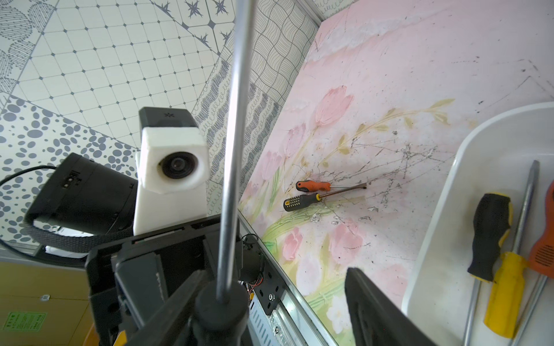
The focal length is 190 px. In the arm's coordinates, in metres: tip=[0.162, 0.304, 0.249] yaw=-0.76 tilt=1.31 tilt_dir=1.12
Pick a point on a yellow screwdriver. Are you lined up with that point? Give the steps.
Yellow screwdriver: at (501, 296)
Going straight down, the gripper lands at: (425, 315)
Error right in the image ≈ 0.061 m
Error up in the image ≈ 0.011 m
Image right, in the arm's axes = (cos(yaw), sin(yaw)) = (cos(-0.76), sin(-0.76)) = (0.725, -0.689)
Image up, in the arm's axes = (-sin(yaw), cos(yaw)) = (0.689, 0.725)
Move = error right × image right + error up × image up = 0.061 × (0.725, -0.689) + 0.011 × (0.689, 0.725) = (0.052, -0.034) m
Goal = tip + move = (0.162, 0.304) + (0.052, -0.034) = (0.214, 0.270) m
Distance to move = √(0.052² + (-0.034)²) = 0.062 m
Lined up (within 0.02 m)? 0.062 ≥ 0.02, so no
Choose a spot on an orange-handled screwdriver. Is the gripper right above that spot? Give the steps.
Orange-handled screwdriver: at (304, 185)
Going straight down, the gripper lands at: (425, 315)
Error right in the image ≈ -0.140 m
Error up in the image ≈ 0.230 m
Image right, in the arm's axes = (cos(yaw), sin(yaw)) = (cos(-0.76), sin(-0.76)) = (0.725, -0.689)
Image up, in the arm's axes = (-sin(yaw), cos(yaw)) = (0.689, 0.725)
Move = error right × image right + error up × image up = -0.140 × (0.725, -0.689) + 0.230 × (0.689, 0.725) = (0.057, 0.263) m
Goal = tip + move = (0.162, 0.304) + (0.057, 0.263) = (0.219, 0.567) m
Distance to move = √(0.057² + 0.263²) = 0.269 m
Lined up (within 0.02 m)? 0.269 ≥ 0.02, so no
